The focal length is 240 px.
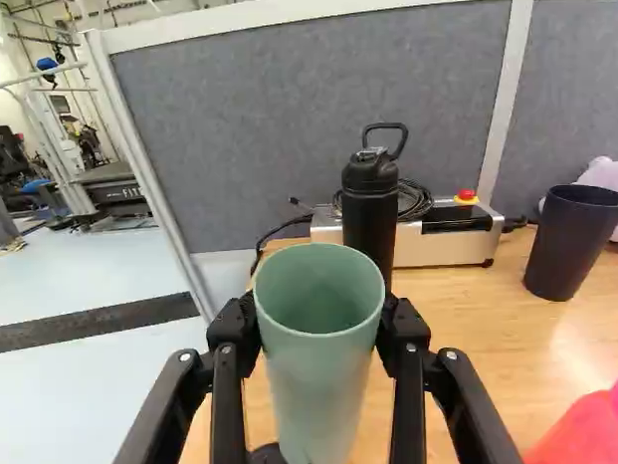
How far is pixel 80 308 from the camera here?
5.221 feet

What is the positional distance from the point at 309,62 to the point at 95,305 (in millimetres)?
1990

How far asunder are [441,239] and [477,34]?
1.342 feet

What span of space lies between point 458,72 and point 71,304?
7.884ft

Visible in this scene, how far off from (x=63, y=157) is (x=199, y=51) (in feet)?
10.02

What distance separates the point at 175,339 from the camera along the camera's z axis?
1.26m

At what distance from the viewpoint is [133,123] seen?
59.0 centimetres

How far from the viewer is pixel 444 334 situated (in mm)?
328

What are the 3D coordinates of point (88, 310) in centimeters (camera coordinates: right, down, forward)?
(-144.4, 51.3, 157.0)

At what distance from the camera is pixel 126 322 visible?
55.90 inches

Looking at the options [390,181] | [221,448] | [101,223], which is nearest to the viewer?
[221,448]

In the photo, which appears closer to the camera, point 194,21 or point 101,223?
point 194,21

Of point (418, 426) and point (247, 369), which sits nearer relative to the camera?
point (418, 426)

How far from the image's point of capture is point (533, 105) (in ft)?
1.63

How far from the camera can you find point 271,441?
24.2 cm

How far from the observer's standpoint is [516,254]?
1.513 ft

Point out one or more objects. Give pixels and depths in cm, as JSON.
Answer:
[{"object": "green cup", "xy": [320, 368], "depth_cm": 11.6}, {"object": "dark disc", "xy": [266, 461], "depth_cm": 22.5}, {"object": "counter", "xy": [491, 339], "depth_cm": 30.9}]

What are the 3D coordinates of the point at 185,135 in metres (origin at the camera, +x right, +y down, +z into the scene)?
(-0.295, -0.229, 0.594)
